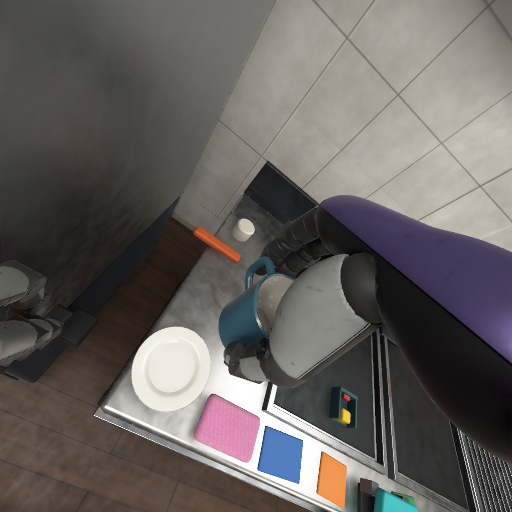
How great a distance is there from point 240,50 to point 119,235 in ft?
2.20

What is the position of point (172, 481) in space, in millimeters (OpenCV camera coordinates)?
(-416, 1125, 1160)

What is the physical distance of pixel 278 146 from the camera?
1259 mm

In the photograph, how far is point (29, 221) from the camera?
351mm

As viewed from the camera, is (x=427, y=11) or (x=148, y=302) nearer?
(x=427, y=11)

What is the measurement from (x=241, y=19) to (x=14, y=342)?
0.74m

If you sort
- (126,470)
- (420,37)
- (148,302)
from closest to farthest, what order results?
(420,37) → (126,470) → (148,302)

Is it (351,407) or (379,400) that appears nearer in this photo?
(351,407)

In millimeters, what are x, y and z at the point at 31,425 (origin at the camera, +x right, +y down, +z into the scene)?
(-966, 730, 1001)

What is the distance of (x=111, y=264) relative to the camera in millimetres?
916

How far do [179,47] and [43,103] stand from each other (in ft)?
0.88

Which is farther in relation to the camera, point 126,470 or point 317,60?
point 126,470

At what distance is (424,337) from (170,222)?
76.72 inches

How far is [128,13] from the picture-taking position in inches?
10.85

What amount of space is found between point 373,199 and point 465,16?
715 mm

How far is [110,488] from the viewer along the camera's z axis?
3.410 ft

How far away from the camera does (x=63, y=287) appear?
2.065 ft

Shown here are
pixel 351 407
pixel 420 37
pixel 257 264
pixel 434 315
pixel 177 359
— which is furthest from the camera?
pixel 420 37

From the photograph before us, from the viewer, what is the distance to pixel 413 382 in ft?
3.39

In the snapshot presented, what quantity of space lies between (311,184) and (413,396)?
3.705 ft

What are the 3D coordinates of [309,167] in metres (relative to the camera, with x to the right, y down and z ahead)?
(0.296, -0.489, 1.286)

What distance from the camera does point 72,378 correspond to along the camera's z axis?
3.732 feet

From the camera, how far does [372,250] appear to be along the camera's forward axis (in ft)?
0.39
